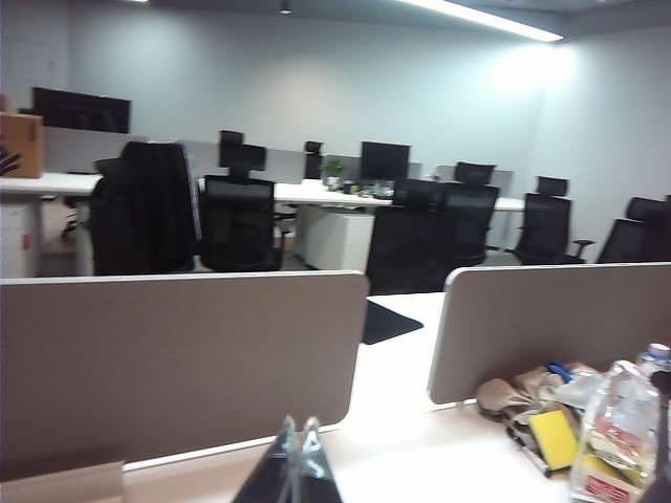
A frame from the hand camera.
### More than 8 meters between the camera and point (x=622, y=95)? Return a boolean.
false

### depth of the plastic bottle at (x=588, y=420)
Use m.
0.92

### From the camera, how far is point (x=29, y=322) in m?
0.66

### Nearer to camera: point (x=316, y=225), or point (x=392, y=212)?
point (x=392, y=212)

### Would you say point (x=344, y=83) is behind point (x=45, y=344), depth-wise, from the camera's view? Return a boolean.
true

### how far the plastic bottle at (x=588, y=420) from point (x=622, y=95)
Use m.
4.39

